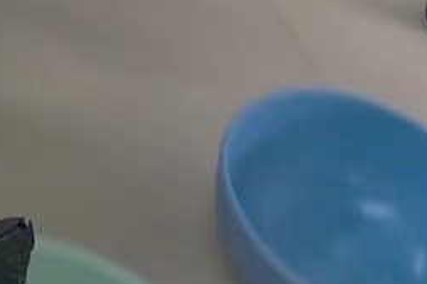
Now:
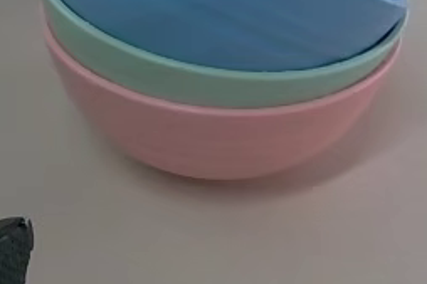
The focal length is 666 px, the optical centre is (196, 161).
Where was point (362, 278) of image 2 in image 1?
out of view
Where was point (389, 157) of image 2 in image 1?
out of view
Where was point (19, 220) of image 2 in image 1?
on the gripper
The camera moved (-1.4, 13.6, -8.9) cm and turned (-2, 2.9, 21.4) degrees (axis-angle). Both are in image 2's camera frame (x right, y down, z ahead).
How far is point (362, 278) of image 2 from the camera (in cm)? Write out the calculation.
In image 1: out of view, so can't triangulate
Depth ≈ 22.5 cm
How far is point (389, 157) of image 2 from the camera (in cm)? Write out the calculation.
In image 1: out of view, so can't triangulate
Depth ≈ 27.1 cm
